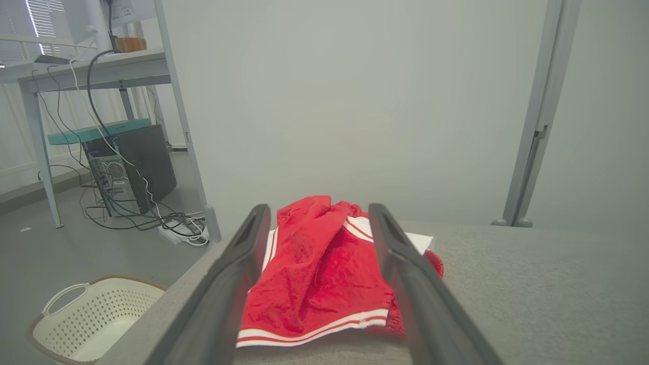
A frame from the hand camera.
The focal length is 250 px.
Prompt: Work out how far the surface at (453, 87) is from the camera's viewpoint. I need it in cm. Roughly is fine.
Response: ~60 cm.

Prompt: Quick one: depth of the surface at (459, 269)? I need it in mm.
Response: ~320 mm.

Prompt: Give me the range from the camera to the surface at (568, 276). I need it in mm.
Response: ~295 mm.

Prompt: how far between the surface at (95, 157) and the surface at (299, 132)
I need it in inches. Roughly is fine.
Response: ~47 in.

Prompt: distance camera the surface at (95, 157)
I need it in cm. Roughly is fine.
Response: ~121 cm.

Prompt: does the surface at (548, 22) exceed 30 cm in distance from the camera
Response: Yes.

